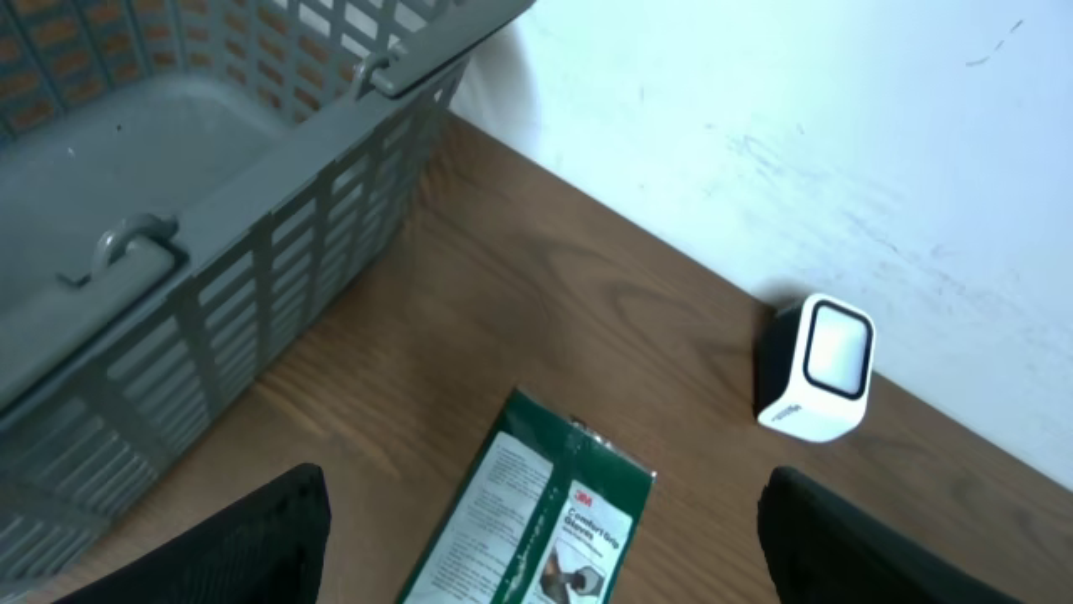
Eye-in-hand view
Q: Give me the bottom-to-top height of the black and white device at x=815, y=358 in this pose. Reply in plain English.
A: Its top is 3.5 inches up.
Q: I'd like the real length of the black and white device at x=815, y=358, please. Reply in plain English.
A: About 5.7 inches, I think.
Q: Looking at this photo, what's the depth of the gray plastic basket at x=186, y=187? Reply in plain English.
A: The depth is 16.4 inches.
